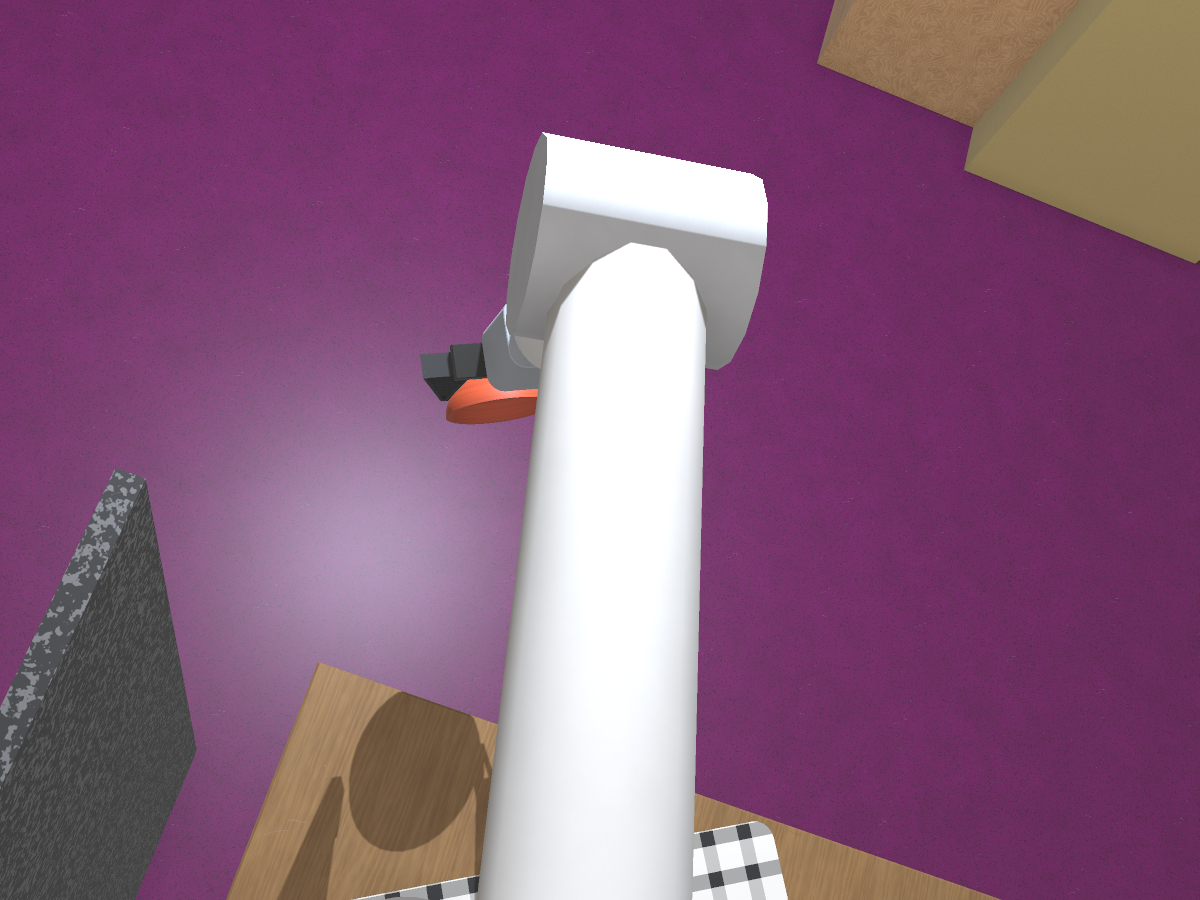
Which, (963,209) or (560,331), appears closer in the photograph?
(560,331)

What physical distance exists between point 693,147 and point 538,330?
5.760ft

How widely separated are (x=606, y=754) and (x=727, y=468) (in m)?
1.693

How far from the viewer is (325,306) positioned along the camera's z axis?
2.153m

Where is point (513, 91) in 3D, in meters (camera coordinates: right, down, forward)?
(-0.147, -0.608, 2.373)

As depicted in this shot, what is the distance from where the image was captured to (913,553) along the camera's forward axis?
2238 millimetres

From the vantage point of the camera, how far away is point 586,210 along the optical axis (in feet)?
2.301

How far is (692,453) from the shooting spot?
0.650 metres

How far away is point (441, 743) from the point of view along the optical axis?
1163 millimetres

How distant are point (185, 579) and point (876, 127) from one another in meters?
1.440

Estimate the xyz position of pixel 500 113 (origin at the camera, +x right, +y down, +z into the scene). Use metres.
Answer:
(-0.167, -0.565, 2.352)

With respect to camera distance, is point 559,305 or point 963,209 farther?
point 963,209

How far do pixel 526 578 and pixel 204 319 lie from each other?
63.58 inches

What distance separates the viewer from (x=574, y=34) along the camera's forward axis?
96.28 inches

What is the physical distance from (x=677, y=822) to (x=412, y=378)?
1658 mm

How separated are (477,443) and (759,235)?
143.9 cm

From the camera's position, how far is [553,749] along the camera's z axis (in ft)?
1.768

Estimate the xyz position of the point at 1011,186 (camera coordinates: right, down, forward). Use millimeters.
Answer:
(746, -478, 2539)

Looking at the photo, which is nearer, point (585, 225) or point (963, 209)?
point (585, 225)

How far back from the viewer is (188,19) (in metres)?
2.276

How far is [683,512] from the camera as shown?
2.042 ft
